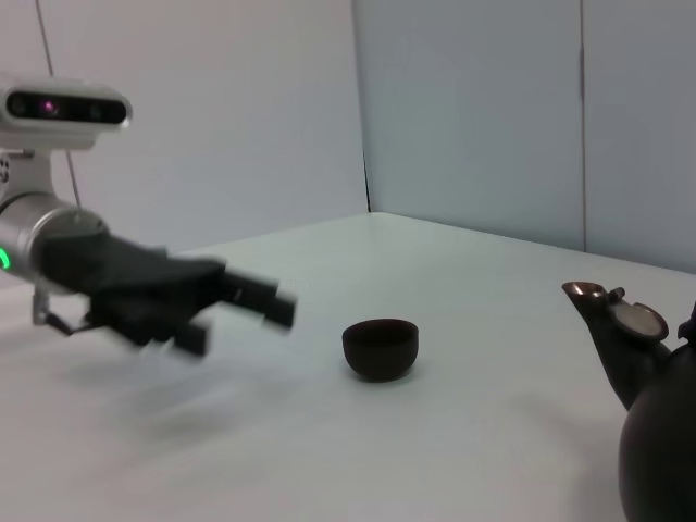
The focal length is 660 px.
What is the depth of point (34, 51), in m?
0.732
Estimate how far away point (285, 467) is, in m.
0.344
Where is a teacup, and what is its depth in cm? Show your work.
Position in the image: (381, 348)
Opposite edges: (344, 350), (418, 350)
Size in pixels = 418 - 344 = 74 px
Physical size ≈ 4.9 cm
Distance from the camera = focal length × physical size / size in pixels = 660 × 4.9 / 74 = 43.7 cm
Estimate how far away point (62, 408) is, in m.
0.437
